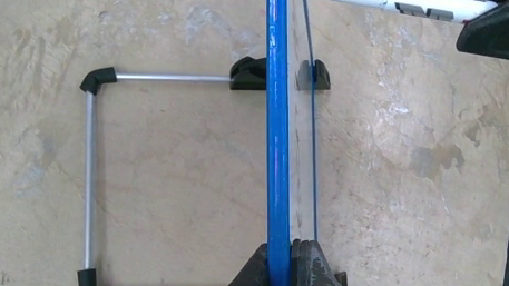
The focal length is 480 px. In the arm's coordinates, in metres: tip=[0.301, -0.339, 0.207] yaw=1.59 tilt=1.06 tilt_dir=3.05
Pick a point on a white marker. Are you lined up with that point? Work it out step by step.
White marker: pixel (426, 3)
Spot straight below the gripper: (246, 261)
Gap right in the picture ≈ 0.050 m
Gap up in the picture ≈ 0.093 m
Picture right, in the arm's axes = (cos(yaw), sin(yaw)) = (cos(1.59), sin(1.59)) = (-0.019, 1.000)
Picture up, in the arm's axes = (-sin(yaw), cos(yaw)) = (-1.000, -0.019)
Move = gap right × picture right + gap up × picture up = 0.050 × (-0.019, 1.000) + 0.093 × (-1.000, -0.019) = (-0.094, 0.048) m
Goal = tip + move = (0.301, -0.339) + (-0.094, 0.048) = (0.207, -0.291) m
Length of the move = √((-0.094)² + 0.048²) = 0.106 m
Lined up (within 0.02 m)? 0.106 ≥ 0.02, so no
